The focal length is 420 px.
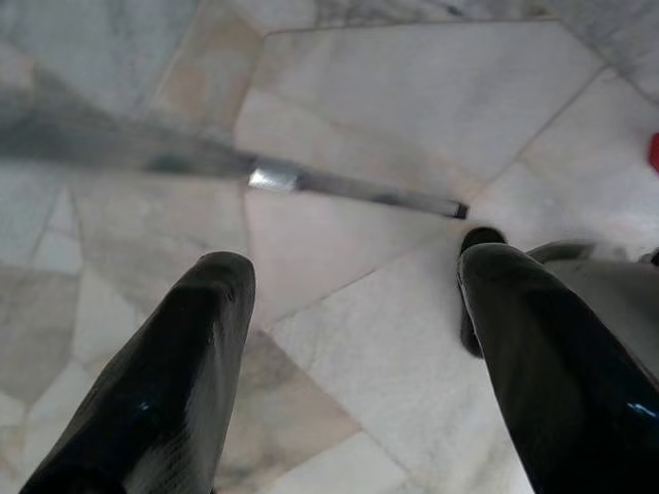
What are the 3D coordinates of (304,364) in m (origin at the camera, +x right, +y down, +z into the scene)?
(-0.051, 0.193, 0.689)

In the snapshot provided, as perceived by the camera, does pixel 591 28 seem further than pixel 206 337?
Yes

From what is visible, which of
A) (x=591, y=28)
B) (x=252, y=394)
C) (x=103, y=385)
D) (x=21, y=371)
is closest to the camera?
(x=103, y=385)

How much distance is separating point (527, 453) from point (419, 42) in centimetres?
62.8

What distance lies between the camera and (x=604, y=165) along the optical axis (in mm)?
579

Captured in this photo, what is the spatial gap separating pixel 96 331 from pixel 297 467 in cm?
44.4

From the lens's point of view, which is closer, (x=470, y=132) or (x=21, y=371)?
(x=470, y=132)

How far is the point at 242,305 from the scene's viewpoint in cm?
9.0

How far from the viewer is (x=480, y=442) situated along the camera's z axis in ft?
2.134

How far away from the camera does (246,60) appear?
0.646 metres

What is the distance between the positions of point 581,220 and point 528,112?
17.1 cm

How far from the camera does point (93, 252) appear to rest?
74.8 centimetres

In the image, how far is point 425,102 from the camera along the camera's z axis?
607 millimetres

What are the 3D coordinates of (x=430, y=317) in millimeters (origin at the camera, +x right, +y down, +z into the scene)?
(146, 107, 641)

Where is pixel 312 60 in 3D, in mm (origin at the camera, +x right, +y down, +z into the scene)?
(-34, -283, 629)

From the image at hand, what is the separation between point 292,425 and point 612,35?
74.9 cm

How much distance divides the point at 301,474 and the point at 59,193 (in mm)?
661

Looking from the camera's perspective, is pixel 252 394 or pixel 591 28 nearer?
pixel 591 28

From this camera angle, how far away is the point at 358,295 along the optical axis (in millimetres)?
657

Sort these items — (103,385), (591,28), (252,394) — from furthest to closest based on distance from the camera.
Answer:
(252,394) → (591,28) → (103,385)

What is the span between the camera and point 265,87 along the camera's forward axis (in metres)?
0.647

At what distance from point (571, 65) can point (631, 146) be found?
0.454 feet

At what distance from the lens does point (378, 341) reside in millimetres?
660
